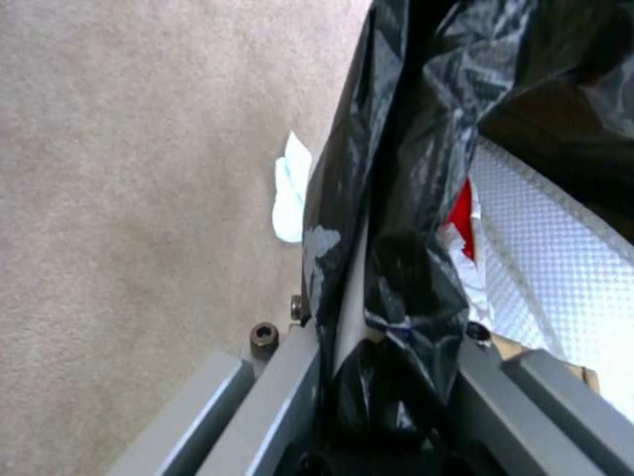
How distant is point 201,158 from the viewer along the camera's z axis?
40.6 centimetres

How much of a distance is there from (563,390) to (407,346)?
34 millimetres

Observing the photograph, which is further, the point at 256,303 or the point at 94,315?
the point at 256,303

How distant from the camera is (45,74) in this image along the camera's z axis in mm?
302

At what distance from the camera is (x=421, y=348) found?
0.244 feet

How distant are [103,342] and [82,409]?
4.9 cm

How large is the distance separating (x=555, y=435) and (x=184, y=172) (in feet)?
1.31

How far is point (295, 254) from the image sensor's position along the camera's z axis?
19.91 inches

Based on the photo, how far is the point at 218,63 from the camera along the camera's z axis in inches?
16.87

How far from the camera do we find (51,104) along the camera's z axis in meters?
0.30

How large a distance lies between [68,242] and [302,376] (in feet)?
1.09

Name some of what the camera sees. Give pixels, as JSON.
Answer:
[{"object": "black plastic bag liner", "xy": [410, 199]}]

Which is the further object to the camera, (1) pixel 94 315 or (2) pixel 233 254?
(2) pixel 233 254

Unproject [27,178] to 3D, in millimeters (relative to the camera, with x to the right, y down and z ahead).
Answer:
(-262, -39, 289)

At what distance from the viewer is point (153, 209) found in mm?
365

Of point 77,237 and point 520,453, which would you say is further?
point 77,237

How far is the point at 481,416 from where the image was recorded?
2.75 inches

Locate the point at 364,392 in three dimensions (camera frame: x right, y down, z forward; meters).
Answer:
(0.011, 0.028, 0.076)
